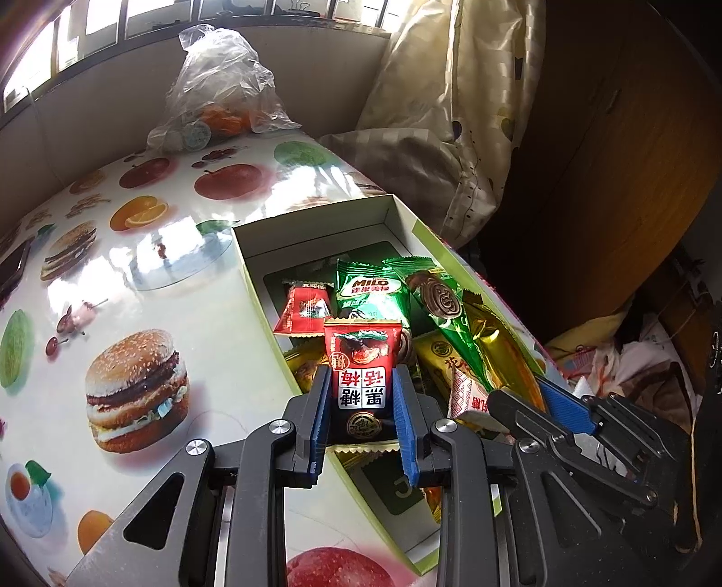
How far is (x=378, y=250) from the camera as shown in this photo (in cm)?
24.1

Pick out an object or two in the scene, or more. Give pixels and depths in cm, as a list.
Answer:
- red packet [361, 375]: 11.7 cm
- green biscuit pack [440, 302]: 15.9 cm
- green Milo pack [372, 289]: 17.4 cm
- open box [312, 211]: 20.8 cm

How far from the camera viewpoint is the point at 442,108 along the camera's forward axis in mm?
481

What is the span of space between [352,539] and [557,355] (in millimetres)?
831

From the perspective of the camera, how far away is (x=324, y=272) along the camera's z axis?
0.215 m

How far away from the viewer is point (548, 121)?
18.30 inches

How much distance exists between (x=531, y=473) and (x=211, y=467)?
3.48 inches

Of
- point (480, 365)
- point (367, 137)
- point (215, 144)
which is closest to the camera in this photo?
point (480, 365)

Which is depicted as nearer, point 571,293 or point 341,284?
point 341,284

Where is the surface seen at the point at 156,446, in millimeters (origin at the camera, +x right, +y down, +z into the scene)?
(-123, 87, 118)

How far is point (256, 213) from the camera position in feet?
0.815

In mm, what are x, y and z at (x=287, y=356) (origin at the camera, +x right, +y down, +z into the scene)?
(-44, 33, 166)

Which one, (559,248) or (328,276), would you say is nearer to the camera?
(328,276)

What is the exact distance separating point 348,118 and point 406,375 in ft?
2.171

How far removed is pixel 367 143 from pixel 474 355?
52.0 cm

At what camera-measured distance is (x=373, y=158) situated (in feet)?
1.690

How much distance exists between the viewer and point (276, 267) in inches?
8.18

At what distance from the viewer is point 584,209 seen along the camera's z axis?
549 millimetres
